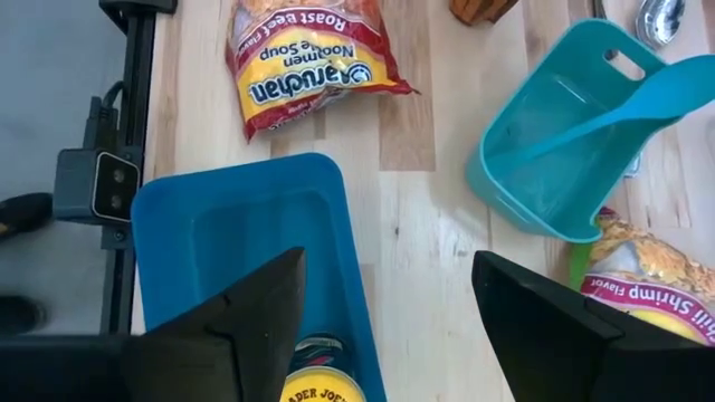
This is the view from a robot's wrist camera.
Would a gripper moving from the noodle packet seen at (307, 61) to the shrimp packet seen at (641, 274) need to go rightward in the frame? yes
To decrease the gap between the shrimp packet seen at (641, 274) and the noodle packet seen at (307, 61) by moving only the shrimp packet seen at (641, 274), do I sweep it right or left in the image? left
